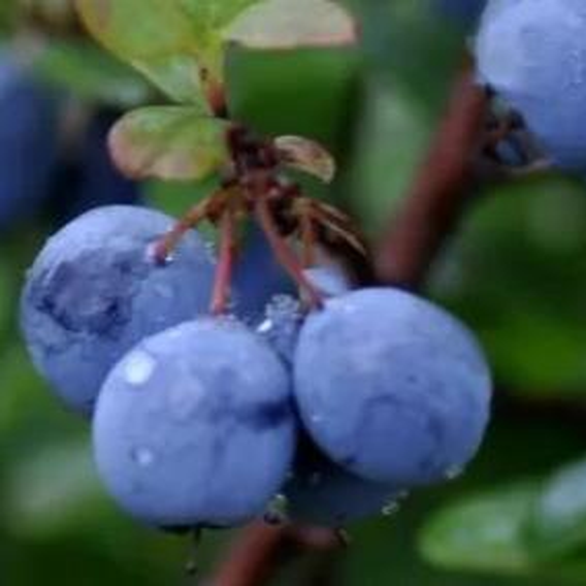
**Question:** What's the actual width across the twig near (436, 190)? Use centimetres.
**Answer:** 0.4

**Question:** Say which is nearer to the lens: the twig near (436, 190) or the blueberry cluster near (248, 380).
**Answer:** blueberry cluster

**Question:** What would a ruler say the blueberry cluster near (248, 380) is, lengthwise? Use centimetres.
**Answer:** 2.6

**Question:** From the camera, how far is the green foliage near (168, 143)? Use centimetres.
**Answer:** 22.0

